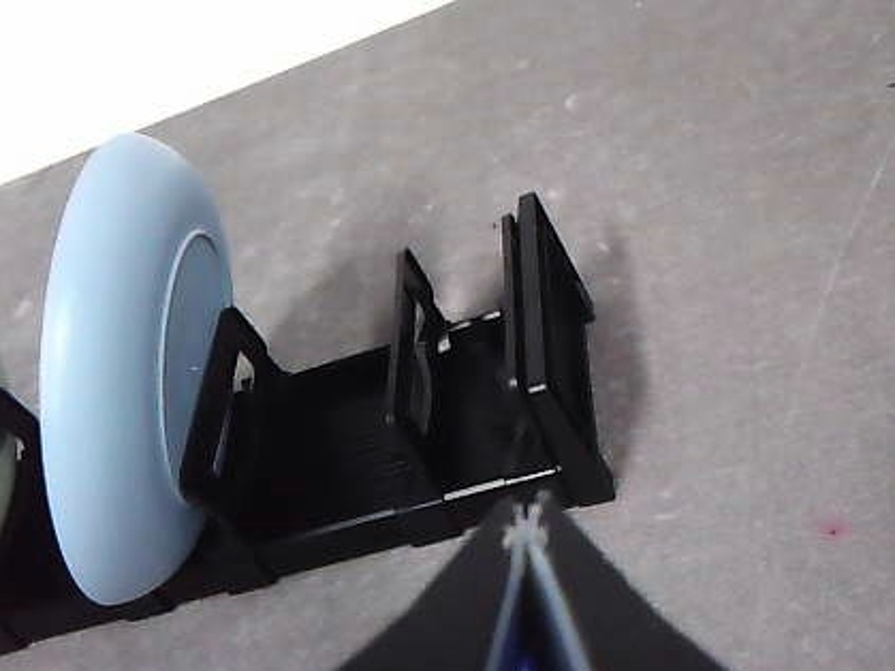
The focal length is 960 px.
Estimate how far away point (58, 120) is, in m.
0.821
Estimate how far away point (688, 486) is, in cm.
39.3
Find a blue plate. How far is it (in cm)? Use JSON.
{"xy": [137, 293], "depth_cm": 34.6}
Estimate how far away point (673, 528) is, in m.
0.383
